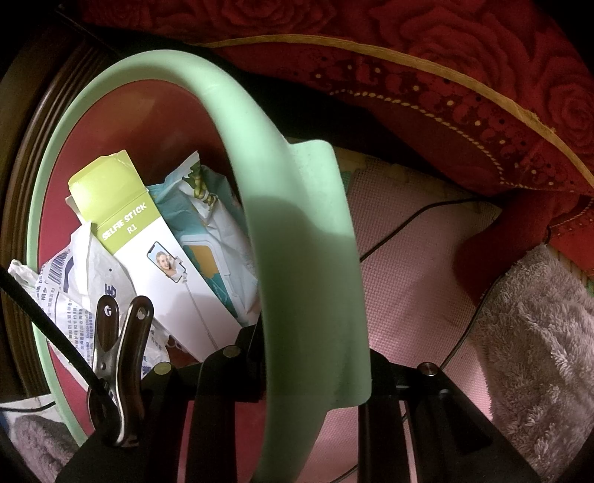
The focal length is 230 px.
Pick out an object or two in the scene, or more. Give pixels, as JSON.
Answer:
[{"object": "bin", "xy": [297, 260]}]

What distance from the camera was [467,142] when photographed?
0.232 meters

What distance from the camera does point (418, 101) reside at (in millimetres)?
215

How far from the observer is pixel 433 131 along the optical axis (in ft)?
0.829

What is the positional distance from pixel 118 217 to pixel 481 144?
525 millimetres

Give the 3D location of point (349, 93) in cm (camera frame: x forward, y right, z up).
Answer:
(26.6, 7.5, 21.7)

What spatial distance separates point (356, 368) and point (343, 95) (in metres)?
0.340

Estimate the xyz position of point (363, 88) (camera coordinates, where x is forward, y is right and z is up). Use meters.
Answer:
(0.244, 0.089, 0.212)

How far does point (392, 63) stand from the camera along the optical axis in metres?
0.182

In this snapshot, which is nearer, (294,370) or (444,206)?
(294,370)

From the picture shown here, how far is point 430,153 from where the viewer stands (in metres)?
0.311

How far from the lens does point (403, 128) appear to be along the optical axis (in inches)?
11.27

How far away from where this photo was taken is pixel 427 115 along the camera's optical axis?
228 mm

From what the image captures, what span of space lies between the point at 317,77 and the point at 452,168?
26.8 cm

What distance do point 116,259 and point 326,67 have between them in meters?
0.398

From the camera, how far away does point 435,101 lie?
19.9 cm

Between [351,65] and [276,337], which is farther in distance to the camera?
[351,65]
